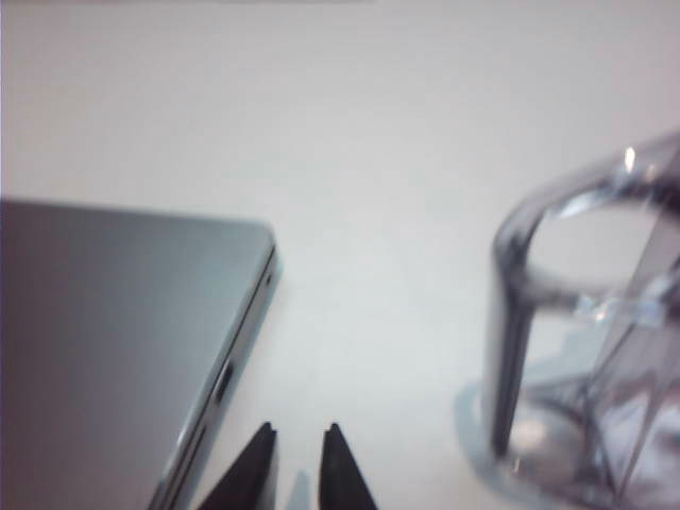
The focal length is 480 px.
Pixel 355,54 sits 0.337 m from the camera.
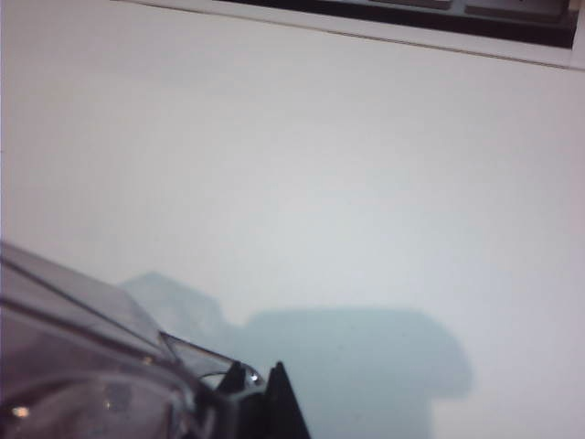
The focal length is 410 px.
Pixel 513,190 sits 0.173 m from the camera.
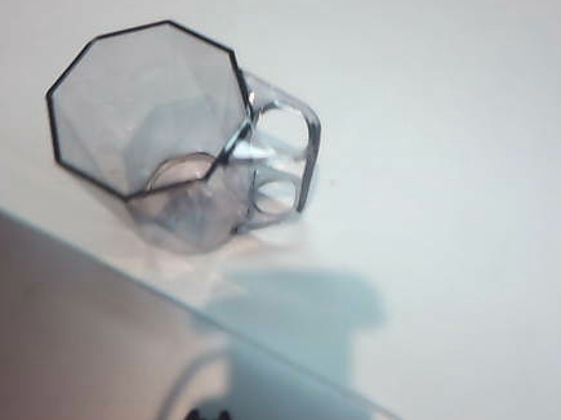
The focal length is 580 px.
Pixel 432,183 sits 0.316 m from the camera.
